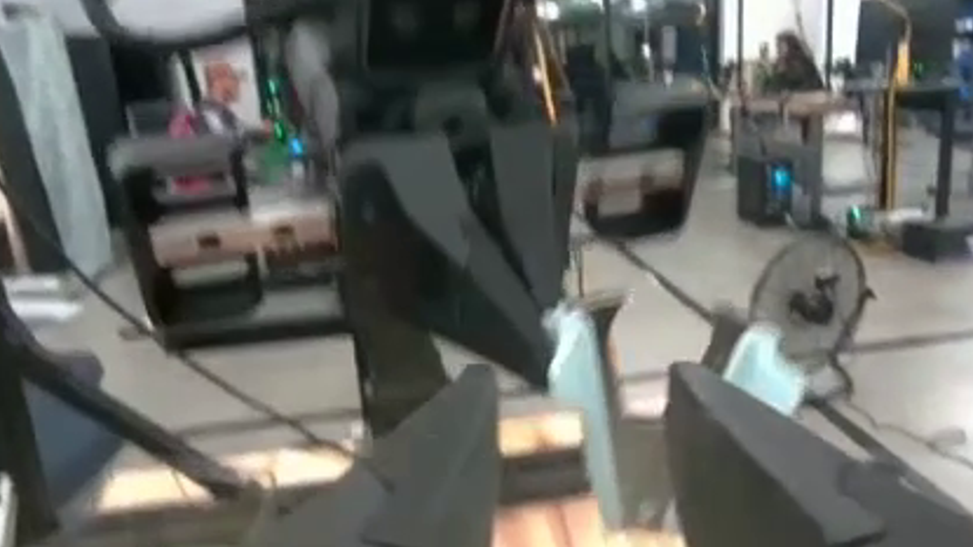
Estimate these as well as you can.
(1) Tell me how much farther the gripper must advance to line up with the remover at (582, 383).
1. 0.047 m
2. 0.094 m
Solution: 1. 0.047 m
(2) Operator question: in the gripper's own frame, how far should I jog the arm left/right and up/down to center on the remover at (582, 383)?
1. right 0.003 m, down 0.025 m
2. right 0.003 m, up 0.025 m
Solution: 1. right 0.003 m, down 0.025 m
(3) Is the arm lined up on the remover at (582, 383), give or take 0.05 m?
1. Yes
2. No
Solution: 1. Yes
